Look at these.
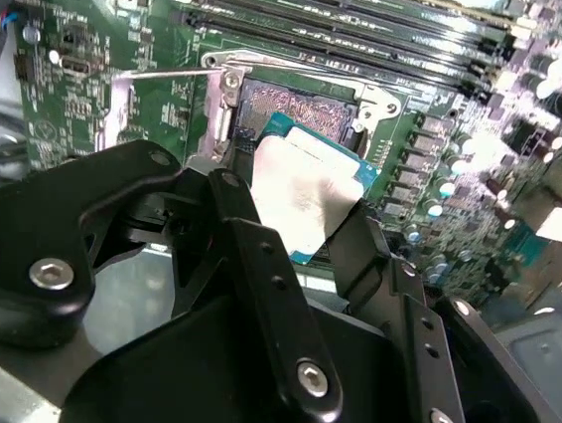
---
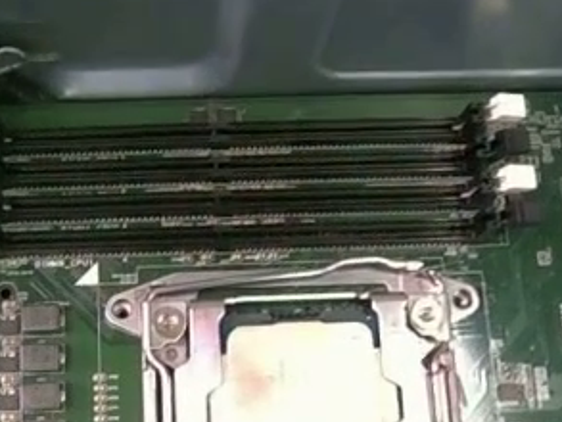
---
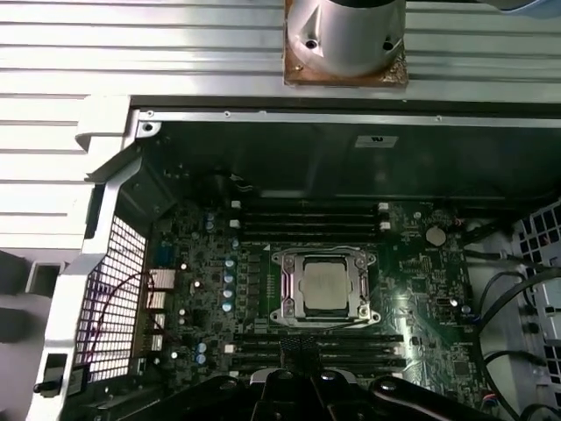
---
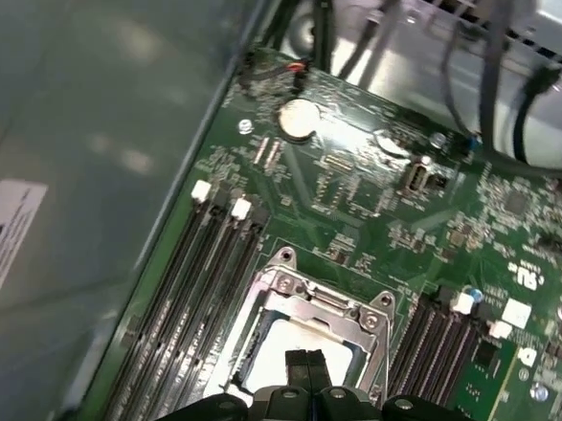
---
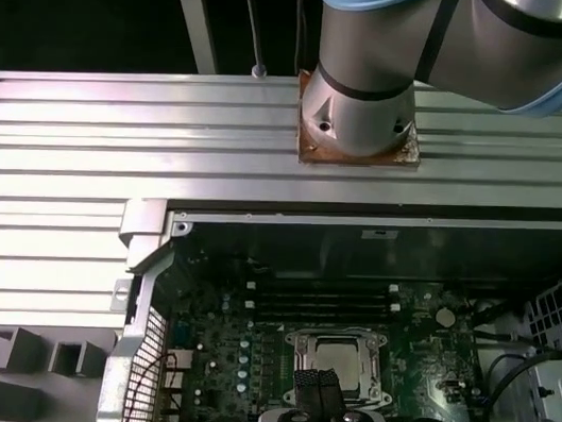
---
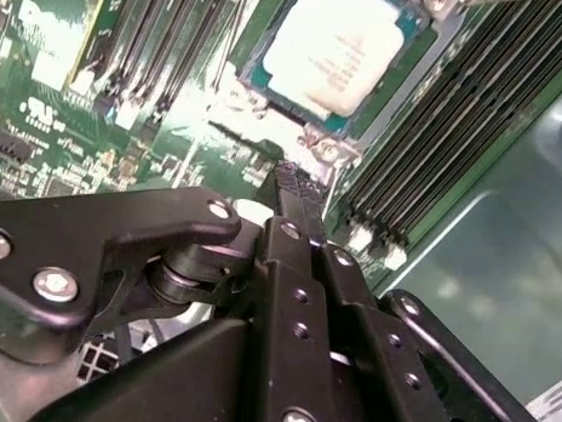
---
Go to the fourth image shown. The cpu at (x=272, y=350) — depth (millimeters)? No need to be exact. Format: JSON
{"result_mm": 182}

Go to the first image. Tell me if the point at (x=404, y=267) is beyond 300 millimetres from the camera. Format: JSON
{"result": false}

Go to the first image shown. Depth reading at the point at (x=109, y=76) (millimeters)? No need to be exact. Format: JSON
{"result_mm": 198}

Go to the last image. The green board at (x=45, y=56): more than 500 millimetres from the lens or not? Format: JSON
{"result": false}

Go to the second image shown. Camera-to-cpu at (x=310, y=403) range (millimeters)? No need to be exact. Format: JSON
{"result_mm": 195}

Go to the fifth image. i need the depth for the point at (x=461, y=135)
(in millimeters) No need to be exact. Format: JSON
{"result_mm": 574}

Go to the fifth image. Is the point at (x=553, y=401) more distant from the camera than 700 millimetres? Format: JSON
{"result": false}

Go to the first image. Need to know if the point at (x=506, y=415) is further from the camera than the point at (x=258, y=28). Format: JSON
{"result": false}

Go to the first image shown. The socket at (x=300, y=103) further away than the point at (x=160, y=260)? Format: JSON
{"result": false}

